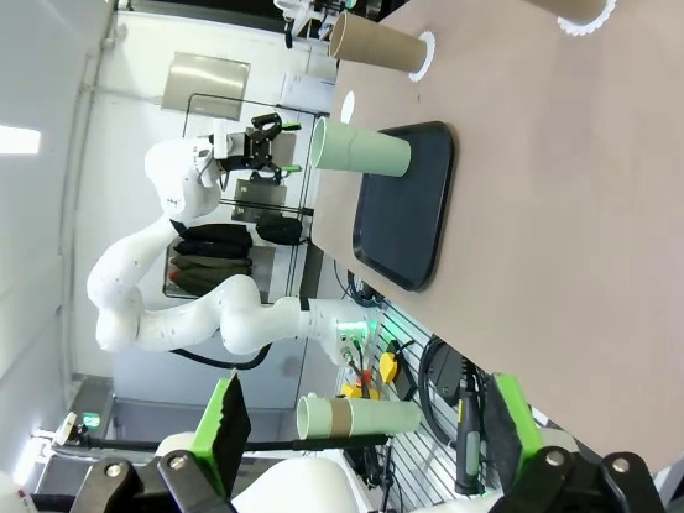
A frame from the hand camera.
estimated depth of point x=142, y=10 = 4.00 m
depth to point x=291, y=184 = 4.54 m
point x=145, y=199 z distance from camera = 4.31 m
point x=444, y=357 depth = 0.81 m
